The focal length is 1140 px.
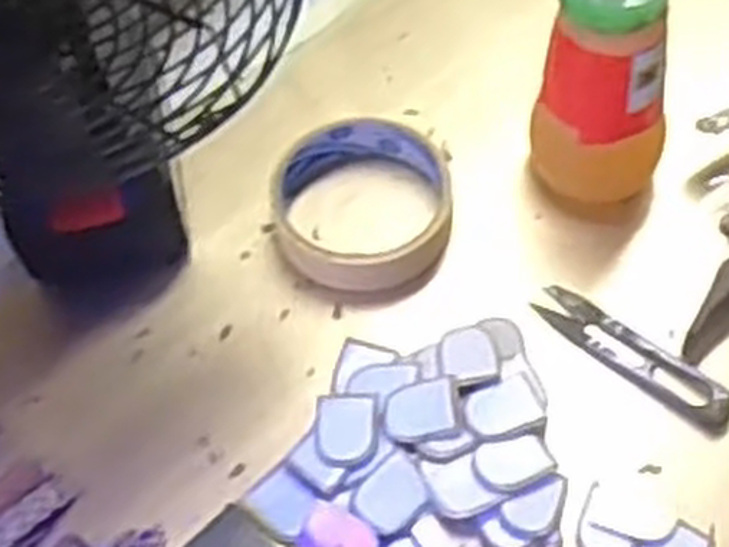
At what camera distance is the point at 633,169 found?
54.3 cm

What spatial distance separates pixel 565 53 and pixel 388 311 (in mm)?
143

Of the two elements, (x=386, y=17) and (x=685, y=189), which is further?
(x=386, y=17)

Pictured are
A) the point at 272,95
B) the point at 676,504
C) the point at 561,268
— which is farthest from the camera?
the point at 272,95

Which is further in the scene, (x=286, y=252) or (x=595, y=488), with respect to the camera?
(x=286, y=252)

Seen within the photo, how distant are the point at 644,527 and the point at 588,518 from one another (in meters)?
0.023

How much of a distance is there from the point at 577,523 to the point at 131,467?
0.189 m

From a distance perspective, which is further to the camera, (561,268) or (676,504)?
(561,268)

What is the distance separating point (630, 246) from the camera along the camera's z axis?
544 millimetres

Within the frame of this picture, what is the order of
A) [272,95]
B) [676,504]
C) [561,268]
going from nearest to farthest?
[676,504]
[561,268]
[272,95]

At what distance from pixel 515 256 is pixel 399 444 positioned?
0.376 feet

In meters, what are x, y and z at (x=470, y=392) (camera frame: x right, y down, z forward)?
(0.046, 0.051, 0.488)

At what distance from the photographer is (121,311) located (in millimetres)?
541

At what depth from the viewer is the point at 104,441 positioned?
1.656 feet

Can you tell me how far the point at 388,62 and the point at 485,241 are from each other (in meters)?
0.123

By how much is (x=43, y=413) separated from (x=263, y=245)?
0.404ft

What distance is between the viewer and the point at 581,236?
54.8 cm

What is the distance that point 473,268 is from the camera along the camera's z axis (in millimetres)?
540

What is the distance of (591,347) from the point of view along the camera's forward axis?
20.08 inches

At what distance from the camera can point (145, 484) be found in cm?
49.4

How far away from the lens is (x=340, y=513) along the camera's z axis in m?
0.474

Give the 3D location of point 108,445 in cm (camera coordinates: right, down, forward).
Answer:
(-10.9, 7.3, 50.4)

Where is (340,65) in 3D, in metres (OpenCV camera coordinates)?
(-0.013, -0.110, 0.606)
